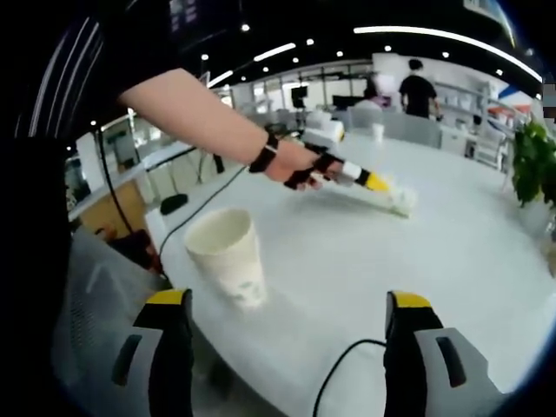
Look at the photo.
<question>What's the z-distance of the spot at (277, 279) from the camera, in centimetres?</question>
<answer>24 cm</answer>
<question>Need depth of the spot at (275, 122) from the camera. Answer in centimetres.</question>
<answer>505 cm</answer>
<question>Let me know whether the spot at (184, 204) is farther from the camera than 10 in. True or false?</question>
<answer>True</answer>
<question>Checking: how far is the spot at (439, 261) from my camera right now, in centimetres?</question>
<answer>21 cm</answer>
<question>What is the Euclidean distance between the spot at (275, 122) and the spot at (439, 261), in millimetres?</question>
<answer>5596 mm</answer>
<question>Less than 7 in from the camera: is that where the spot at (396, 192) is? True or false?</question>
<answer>False</answer>
